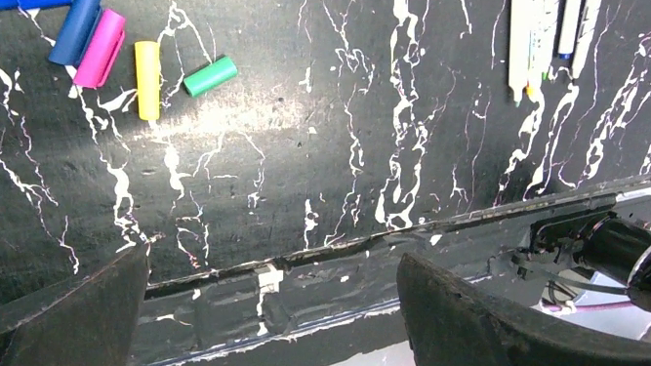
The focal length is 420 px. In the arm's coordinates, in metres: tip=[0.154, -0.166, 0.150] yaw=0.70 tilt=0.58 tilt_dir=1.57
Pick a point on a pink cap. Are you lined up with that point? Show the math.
Pink cap: pixel (108, 34)
Spot straight below the gripper: (188, 145)
Gap right in the image ≈ -0.038 m
Gap up in the image ≈ 0.067 m
Image right, in the arm's axes = (cos(yaw), sin(yaw)) = (cos(0.70), sin(0.70)) = (0.765, 0.644)
Image up, in the arm's axes = (-sin(yaw), cos(yaw)) = (-0.644, 0.765)
Move = gap right * image right + gap up * image up = -0.038 * (0.765, 0.644) + 0.067 * (-0.644, 0.765) = (-0.072, 0.027) m
Target = tip + move = (0.154, -0.166) + (-0.072, 0.027) = (0.082, -0.139) m
Distance to move = sqrt((-0.072)^2 + 0.027^2) = 0.077 m
Lined up (within 0.02 m)? 0.077 >= 0.02, so no
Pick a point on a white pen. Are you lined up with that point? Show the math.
White pen: pixel (568, 3)
Spot straight below the gripper: (188, 145)
Gap right in the image ≈ 0.303 m
Gap up in the image ≈ 0.080 m
Image right, in the arm's axes = (cos(yaw), sin(yaw)) = (cos(0.70), sin(0.70)) = (0.765, 0.644)
Image up, in the arm's axes = (-sin(yaw), cos(yaw)) = (-0.644, 0.765)
Move = gap right * image right + gap up * image up = 0.303 * (0.765, 0.644) + 0.080 * (-0.644, 0.765) = (0.180, 0.256) m
Target = tip + move = (0.154, -0.166) + (0.180, 0.256) = (0.334, 0.090) m
Distance to move = sqrt(0.180^2 + 0.256^2) = 0.313 m
Lined up (within 0.02 m)? 0.313 >= 0.02, so no
